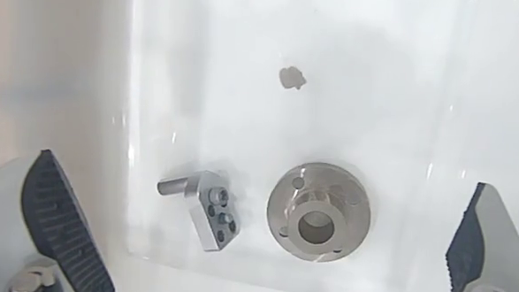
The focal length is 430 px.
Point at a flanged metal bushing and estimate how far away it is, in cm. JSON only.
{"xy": [317, 211], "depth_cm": 20.7}
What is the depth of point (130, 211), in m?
0.249
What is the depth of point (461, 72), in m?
0.195
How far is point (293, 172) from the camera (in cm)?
21.4
